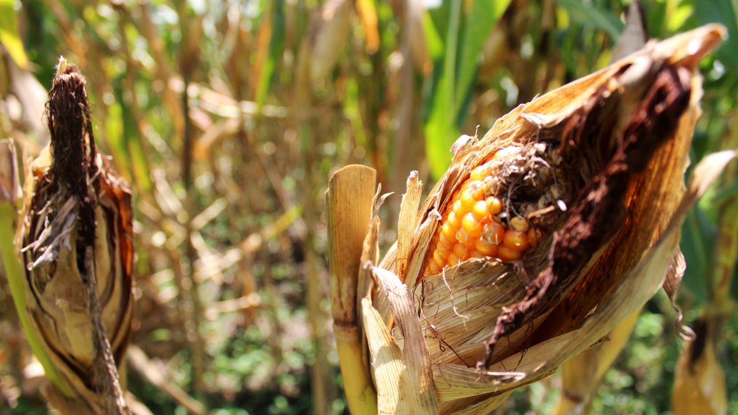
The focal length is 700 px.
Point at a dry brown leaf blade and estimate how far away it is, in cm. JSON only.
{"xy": [410, 339], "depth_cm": 29.4}
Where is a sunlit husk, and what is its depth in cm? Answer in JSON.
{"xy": [506, 285], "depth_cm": 29.8}
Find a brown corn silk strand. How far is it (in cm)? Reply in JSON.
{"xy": [600, 197], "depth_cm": 25.5}
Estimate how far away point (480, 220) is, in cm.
29.1
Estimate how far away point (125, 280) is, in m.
0.387
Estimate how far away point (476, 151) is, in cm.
31.7
